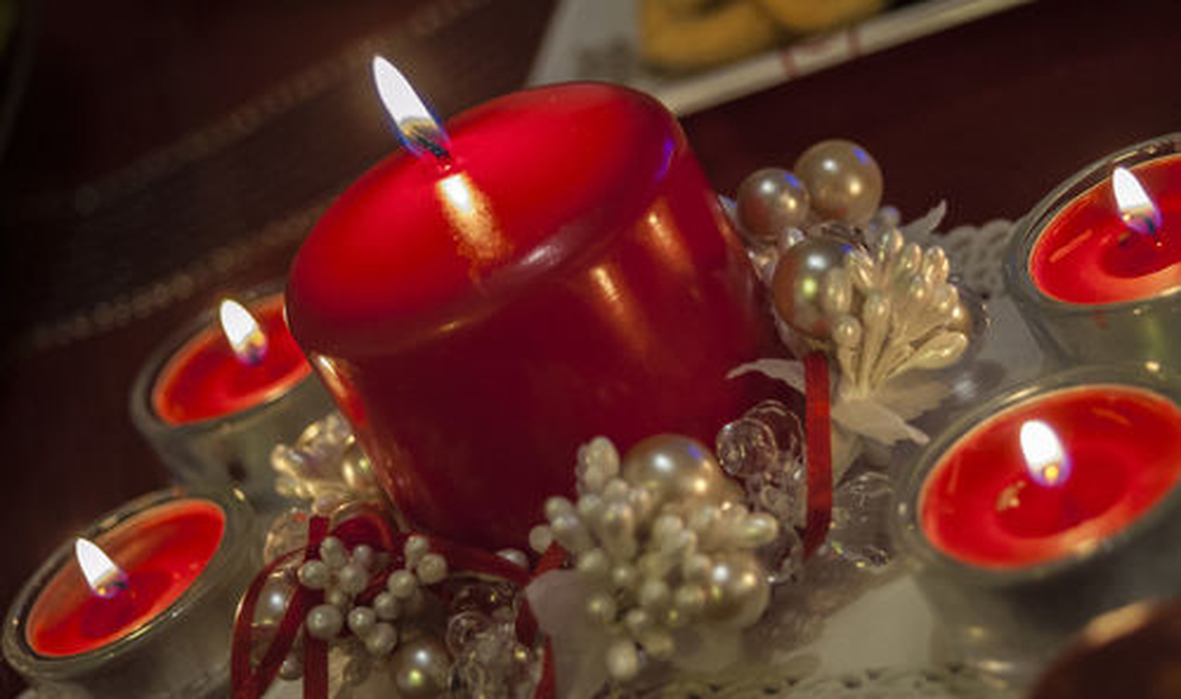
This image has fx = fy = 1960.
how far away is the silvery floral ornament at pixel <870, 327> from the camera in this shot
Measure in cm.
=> 30.6
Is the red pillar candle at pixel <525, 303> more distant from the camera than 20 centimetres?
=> Yes
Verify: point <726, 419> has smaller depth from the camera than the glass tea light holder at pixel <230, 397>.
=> Yes
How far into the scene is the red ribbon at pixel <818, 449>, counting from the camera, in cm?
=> 30.3
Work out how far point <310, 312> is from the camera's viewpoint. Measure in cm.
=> 31.7
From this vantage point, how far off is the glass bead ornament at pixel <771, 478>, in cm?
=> 30.4
